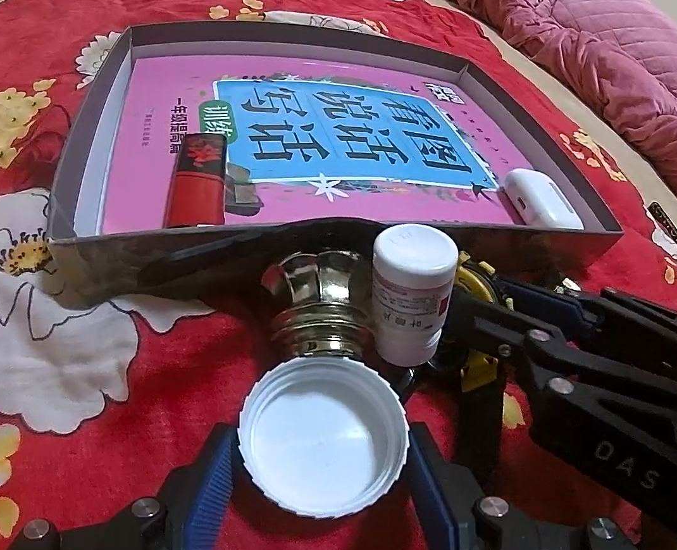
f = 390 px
| distance camera to the spot at pixel <565, 106> | 0.54 m. |
| more distant of the spot at pixel <460, 216> / the spot at pixel <212, 35> | The spot at pixel <212, 35>. |
| distance camera to the spot at pixel <438, 250> | 0.12 m. |
| sensor-to-spot at pixel <153, 514> distance | 0.06 m. |
| the spot at pixel <563, 484> depth (from camera) | 0.13 m. |
